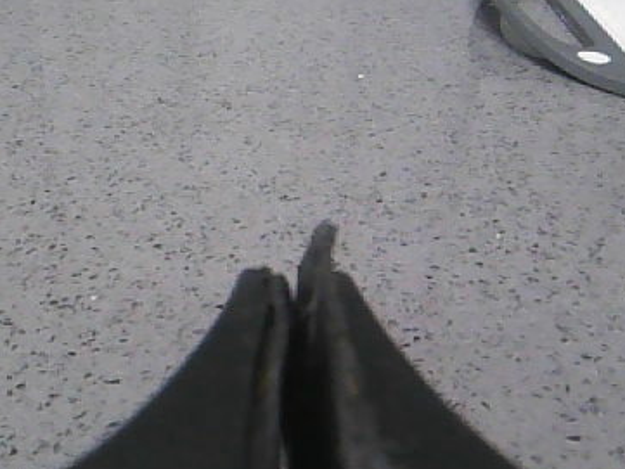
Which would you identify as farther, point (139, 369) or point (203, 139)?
point (203, 139)

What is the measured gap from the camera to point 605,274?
26.4cm

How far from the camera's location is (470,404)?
21.6 centimetres

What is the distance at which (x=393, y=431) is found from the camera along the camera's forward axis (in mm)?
80

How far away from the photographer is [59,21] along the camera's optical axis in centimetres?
44.9

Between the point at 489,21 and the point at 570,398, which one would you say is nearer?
the point at 570,398

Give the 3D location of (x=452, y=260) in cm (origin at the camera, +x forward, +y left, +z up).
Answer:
(26.7, -4.4, -0.8)

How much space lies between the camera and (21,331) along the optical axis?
0.767 ft

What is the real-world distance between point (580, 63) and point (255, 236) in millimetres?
205

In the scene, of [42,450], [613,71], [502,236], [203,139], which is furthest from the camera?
[613,71]

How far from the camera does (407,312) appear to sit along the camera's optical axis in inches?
9.66

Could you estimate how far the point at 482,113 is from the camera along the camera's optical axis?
0.362 m

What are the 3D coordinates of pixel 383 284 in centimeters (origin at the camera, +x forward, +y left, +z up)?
(25.6, -2.1, -1.5)

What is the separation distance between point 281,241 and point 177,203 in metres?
0.042

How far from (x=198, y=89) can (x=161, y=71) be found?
26 mm

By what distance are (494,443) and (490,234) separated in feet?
0.299

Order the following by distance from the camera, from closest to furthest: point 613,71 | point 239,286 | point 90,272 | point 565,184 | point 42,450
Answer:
point 239,286, point 42,450, point 90,272, point 565,184, point 613,71

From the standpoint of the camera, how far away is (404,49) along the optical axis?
16.81 inches

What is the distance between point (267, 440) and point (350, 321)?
22 mm

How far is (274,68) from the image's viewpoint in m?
0.400

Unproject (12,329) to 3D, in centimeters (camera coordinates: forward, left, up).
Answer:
(23.4, 8.1, -2.5)

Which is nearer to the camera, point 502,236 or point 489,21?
point 502,236

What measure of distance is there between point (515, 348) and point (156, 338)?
0.316 feet
